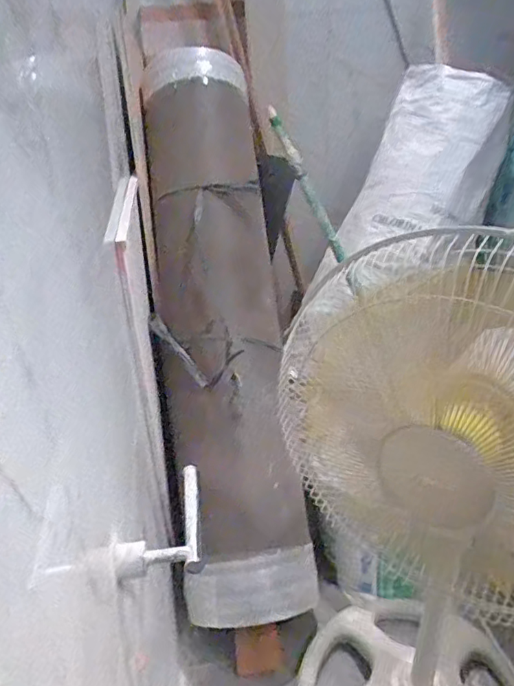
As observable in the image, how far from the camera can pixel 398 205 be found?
4.452 ft

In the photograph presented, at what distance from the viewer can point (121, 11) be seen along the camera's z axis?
137.5cm

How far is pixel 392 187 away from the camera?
1.33 metres

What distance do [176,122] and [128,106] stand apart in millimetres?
196

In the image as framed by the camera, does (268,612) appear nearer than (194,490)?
No

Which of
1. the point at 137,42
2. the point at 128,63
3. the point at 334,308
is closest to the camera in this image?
the point at 334,308

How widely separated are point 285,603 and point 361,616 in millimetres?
194

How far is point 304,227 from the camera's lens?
4.747ft

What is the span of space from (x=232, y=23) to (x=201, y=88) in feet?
0.63

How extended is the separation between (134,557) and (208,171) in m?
1.15

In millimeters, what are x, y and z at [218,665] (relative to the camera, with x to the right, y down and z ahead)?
(-76, 642, 1085)

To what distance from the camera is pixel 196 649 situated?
1090 millimetres

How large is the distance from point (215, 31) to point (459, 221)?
0.75m

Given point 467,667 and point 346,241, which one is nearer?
point 467,667

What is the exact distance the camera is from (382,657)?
1.00 m

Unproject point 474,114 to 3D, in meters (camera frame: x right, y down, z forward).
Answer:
(0.505, -0.531, 1.263)

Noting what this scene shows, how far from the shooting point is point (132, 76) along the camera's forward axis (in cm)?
126.5

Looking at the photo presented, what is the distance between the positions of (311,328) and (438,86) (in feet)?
3.42

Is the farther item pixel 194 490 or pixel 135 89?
pixel 135 89

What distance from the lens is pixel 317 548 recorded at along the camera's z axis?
1192 mm

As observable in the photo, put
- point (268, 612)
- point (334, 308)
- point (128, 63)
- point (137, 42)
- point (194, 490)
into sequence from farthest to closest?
point (137, 42), point (128, 63), point (268, 612), point (194, 490), point (334, 308)

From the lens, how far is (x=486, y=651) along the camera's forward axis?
103.4cm

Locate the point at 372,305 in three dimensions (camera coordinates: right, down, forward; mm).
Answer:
(108, -35, 510)
